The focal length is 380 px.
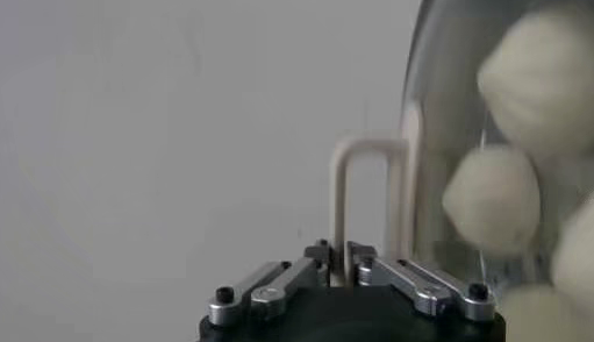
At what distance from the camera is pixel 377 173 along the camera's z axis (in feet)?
1.619

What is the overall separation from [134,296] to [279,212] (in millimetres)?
231

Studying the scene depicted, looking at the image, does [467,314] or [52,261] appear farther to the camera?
[52,261]

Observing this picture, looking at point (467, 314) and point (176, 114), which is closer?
point (467, 314)

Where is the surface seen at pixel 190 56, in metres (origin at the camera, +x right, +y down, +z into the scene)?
(-0.133, -0.143, 0.482)

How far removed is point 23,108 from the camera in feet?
1.668

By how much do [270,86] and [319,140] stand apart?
91mm

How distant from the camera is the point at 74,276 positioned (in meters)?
0.535

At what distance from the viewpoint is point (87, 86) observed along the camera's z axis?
1.635 feet

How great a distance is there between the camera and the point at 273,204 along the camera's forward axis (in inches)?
19.79

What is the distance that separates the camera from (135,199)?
516 millimetres

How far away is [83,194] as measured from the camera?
20.47 inches

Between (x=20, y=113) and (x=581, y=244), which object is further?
(x=20, y=113)

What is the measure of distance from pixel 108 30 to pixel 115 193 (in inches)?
8.16

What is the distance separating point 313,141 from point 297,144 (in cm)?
2.1

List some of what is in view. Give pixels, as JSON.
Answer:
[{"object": "glass cover", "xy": [524, 12]}]

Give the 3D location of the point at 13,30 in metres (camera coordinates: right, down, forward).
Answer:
(-0.358, -0.177, 0.496)

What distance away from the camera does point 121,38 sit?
48.6cm
